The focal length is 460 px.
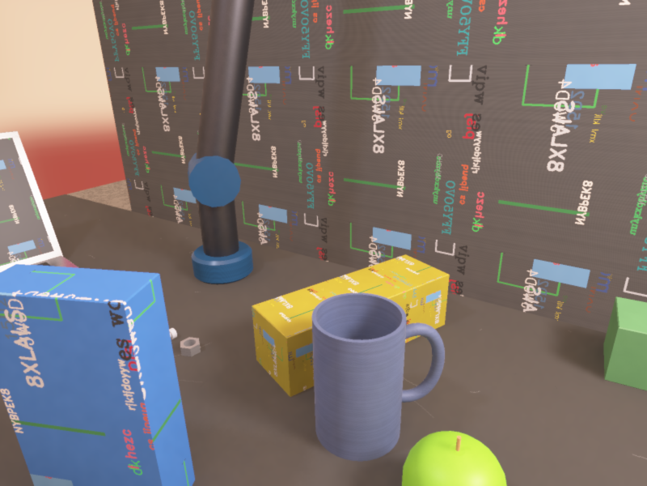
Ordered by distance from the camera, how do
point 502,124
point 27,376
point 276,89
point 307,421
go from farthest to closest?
point 276,89 → point 502,124 → point 307,421 → point 27,376

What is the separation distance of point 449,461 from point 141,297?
0.206 metres

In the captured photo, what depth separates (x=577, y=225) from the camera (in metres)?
0.637

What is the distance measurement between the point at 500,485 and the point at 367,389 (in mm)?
99

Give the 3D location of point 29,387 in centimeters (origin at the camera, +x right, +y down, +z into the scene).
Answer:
(-17.8, 8.8, 27.7)

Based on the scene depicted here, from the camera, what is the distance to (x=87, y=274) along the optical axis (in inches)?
10.70

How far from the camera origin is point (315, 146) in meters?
0.836

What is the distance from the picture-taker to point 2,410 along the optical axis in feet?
1.343

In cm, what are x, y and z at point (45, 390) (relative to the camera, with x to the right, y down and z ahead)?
(-16.8, 8.9, 27.5)

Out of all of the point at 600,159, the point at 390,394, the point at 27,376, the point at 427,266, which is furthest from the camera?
the point at 600,159

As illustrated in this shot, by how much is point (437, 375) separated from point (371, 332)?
2.48 inches

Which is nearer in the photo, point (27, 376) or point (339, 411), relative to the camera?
point (27, 376)

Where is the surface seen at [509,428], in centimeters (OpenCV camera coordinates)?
(15.3, 15.3, 37.7)

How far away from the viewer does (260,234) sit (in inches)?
39.08

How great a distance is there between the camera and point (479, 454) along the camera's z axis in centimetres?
28.2

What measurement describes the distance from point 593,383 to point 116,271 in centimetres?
42.2

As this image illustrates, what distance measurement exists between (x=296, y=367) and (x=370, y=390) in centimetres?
10.2

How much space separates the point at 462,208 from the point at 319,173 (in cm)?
27.1

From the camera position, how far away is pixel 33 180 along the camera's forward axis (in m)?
0.684

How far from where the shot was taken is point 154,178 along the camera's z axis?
3.721ft

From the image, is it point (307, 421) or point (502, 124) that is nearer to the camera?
point (307, 421)

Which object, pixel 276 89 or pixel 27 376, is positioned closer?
pixel 27 376

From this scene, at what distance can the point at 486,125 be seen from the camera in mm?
660
